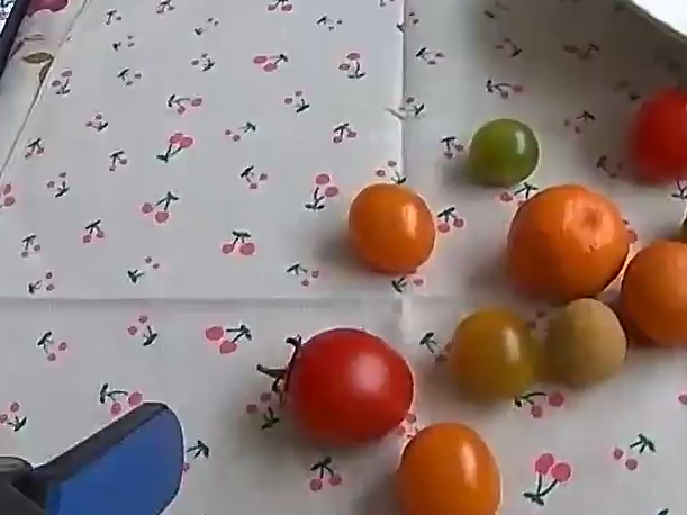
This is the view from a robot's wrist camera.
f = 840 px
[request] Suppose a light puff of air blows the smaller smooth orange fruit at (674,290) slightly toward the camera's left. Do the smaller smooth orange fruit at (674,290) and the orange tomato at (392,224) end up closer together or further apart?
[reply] closer together
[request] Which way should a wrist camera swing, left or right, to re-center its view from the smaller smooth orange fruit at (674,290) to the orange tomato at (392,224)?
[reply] left
